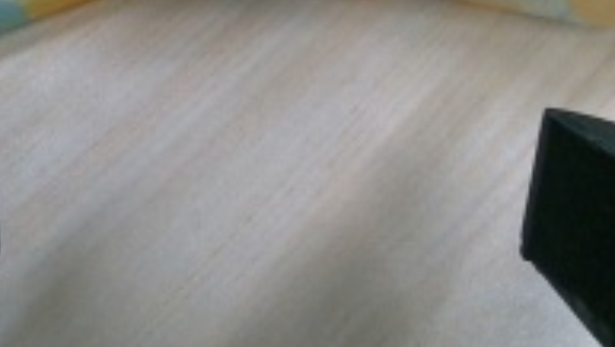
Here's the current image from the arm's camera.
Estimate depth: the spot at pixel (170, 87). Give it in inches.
Looks like 5.1 in.
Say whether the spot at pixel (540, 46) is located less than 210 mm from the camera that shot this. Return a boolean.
True
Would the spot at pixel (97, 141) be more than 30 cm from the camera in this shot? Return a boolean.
False
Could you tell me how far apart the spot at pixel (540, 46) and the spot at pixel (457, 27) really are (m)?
It's about 0.017 m.
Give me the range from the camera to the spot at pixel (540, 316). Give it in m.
I'd estimate 0.131 m.
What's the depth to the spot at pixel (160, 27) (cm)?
The depth is 13.2 cm.
